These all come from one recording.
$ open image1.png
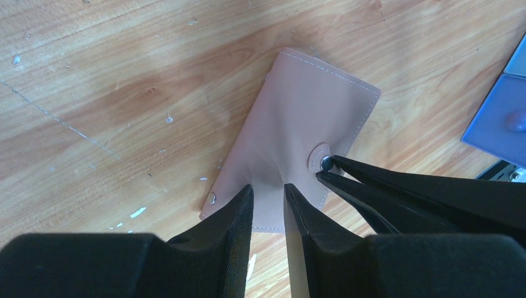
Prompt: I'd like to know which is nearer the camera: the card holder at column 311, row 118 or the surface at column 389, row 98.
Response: The card holder at column 311, row 118

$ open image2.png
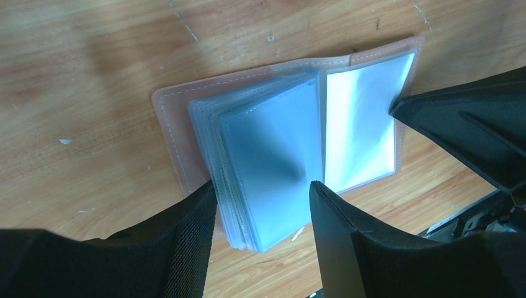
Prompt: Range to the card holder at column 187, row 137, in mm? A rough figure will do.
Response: 137 millimetres

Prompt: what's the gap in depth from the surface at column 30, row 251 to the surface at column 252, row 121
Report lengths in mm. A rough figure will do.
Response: 90 millimetres

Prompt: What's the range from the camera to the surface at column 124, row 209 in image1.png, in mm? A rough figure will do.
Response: 137 millimetres

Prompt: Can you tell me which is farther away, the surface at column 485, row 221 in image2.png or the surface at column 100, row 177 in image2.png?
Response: The surface at column 485, row 221 in image2.png

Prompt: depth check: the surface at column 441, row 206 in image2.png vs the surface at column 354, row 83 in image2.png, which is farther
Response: The surface at column 441, row 206 in image2.png

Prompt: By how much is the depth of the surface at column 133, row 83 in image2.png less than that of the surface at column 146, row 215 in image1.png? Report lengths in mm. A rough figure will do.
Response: 29 millimetres

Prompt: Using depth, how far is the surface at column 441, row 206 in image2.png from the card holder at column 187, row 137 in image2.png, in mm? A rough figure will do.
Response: 285 millimetres

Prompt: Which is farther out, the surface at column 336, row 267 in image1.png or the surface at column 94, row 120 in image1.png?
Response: The surface at column 94, row 120 in image1.png

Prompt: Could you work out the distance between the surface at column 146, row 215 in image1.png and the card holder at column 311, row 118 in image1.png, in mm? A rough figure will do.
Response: 104 millimetres

